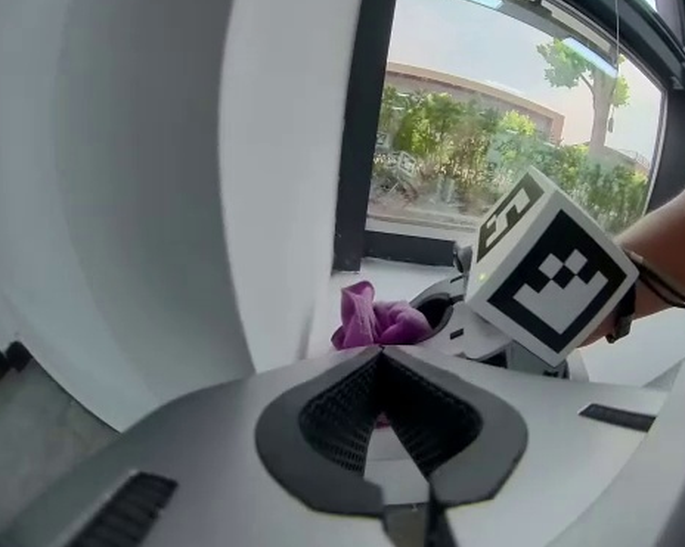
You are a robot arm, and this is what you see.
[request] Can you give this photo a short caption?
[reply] Gripper holding a cloth beside a window
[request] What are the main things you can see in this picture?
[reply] Grippers, a cloth, a marker cube, an arm, a window, plants
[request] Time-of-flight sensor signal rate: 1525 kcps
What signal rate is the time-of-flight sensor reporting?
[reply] The time-of-flight sensor reports a signal rate of 1525 kcps.
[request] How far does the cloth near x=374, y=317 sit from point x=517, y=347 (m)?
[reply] Between point x=517, y=347 and the cloth near x=374, y=317, the distance is 0.106 m.
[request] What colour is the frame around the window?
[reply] Black
